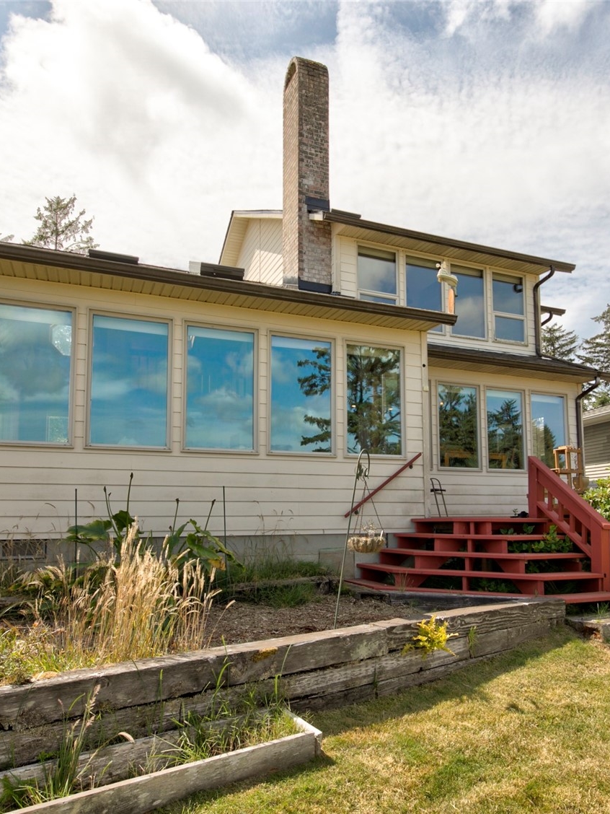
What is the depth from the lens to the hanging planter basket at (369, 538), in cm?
531.2
